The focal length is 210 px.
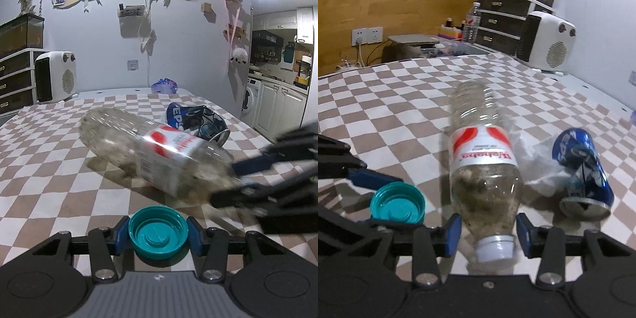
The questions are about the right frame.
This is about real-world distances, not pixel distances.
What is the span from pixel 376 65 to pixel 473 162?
1.617ft

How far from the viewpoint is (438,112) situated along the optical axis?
341 mm

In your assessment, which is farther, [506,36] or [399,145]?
[506,36]

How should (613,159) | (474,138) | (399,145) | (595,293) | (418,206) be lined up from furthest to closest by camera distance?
(613,159) > (399,145) > (418,206) > (474,138) > (595,293)

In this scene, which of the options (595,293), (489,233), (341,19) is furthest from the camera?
(341,19)

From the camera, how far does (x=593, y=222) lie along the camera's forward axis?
20.6 cm

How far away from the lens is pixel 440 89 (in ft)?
1.381

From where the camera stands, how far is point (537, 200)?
223 millimetres

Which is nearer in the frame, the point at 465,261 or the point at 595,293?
the point at 595,293

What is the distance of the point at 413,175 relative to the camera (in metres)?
0.224

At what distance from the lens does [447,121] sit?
0.323 m

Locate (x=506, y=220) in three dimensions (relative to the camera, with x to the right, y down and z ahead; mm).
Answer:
(17, 37, 122)

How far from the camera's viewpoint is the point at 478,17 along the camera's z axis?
0.850 m

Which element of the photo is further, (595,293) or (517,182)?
(517,182)

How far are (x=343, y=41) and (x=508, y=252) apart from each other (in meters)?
1.154

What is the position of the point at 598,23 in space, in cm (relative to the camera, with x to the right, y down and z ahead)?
(51.0, -59.6, 66.1)

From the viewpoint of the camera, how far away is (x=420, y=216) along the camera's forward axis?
0.174 m

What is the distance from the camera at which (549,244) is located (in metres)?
0.077

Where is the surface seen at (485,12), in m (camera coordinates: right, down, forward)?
(0.031, -0.696, 0.833)

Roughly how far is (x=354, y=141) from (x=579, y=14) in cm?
100.2

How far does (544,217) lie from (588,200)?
0.176 ft

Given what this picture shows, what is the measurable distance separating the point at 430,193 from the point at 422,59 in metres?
0.479

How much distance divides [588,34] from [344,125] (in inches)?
37.94
